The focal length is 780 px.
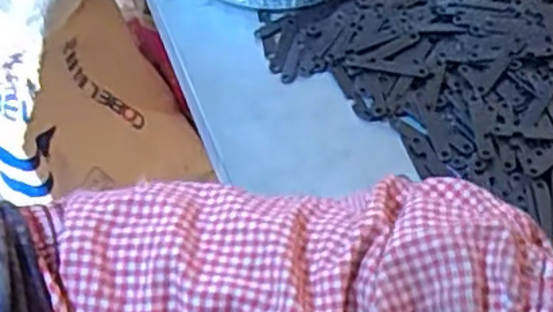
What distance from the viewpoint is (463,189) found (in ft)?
1.11

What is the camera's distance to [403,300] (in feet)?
0.96

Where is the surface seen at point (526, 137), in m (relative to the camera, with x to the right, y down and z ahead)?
(0.141, -0.011, 0.427)

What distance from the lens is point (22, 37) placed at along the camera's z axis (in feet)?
3.44

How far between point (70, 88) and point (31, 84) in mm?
198

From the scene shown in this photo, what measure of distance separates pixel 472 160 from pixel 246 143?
0.13 m

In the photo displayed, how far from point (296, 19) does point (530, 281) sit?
0.929 ft

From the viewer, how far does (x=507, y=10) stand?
50.1 centimetres

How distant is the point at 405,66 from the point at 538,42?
0.278ft

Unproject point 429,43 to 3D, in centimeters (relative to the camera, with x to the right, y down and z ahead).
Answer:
(9.9, -7.2, 49.2)

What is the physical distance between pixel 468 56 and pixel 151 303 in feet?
0.88

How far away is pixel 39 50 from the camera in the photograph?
105.5 cm

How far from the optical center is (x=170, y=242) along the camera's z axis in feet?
1.03

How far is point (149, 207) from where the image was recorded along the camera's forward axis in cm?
32.8

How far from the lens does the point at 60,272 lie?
31.5cm

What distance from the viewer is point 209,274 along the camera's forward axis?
1.008 feet

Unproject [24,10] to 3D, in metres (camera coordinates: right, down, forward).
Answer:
(-0.321, -0.188, 1.034)

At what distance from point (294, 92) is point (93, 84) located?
93.4cm
